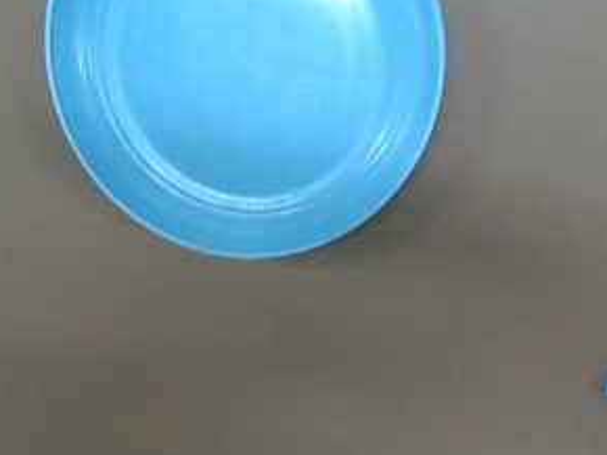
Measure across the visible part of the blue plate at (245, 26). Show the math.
Physical size ≈ 19.3 cm
Opposite edges: (47, 46), (442, 46)
Size in the image = 442 - 47 = 395 px
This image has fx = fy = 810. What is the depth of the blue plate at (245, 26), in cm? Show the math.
Distance = focal length · physical size / size in the image = 810 · 19.3 / 395 = 39.6 cm
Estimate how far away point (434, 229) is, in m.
0.444
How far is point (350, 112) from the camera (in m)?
0.417
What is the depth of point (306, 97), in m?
0.415
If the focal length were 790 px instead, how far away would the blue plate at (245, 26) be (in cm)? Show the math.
Distance = focal length · physical size / size in the image = 790 · 19.3 / 395 = 38.6 cm
